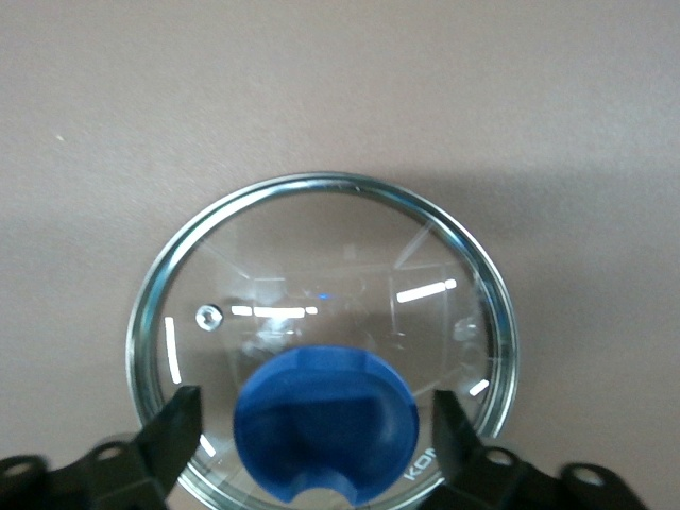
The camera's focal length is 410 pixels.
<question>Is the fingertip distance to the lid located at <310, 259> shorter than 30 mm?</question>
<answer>No.</answer>
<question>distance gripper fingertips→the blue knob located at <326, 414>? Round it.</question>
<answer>Around 4 cm to the blue knob located at <326, 414>.</answer>
